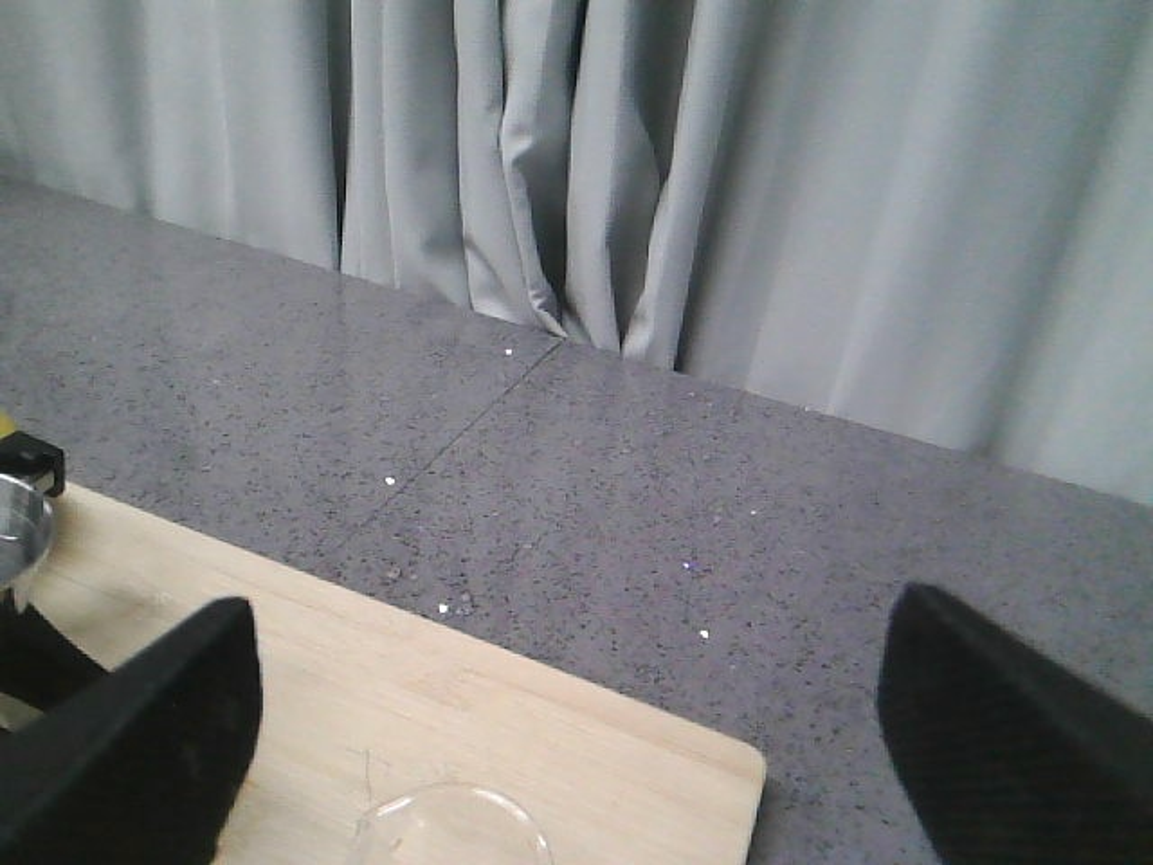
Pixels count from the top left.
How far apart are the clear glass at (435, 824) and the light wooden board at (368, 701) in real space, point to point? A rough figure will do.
6 cm
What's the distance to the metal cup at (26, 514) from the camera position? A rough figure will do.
26 cm
